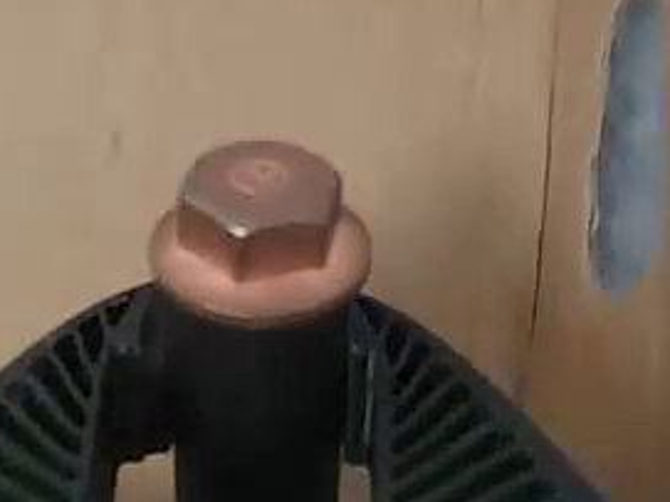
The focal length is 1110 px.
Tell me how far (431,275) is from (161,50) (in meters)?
0.064

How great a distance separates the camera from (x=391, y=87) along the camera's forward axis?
201mm

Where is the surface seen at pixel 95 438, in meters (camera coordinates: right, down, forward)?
(-0.022, 0.017, 0.103)

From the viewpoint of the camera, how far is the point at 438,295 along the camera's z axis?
0.186 m

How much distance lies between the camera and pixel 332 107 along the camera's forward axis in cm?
19.9

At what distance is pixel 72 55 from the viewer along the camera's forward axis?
198 millimetres

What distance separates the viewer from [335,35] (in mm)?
205

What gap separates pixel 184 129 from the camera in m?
0.194

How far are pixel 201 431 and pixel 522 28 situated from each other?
0.119m

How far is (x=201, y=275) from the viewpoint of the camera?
0.352 ft

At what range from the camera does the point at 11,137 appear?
0.191 m

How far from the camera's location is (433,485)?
10.3 cm

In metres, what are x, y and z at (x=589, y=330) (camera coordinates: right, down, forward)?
(0.036, 0.011, 0.159)

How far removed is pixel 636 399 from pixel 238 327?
0.055m

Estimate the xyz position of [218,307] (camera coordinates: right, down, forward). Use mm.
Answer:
(-11, 5, 106)
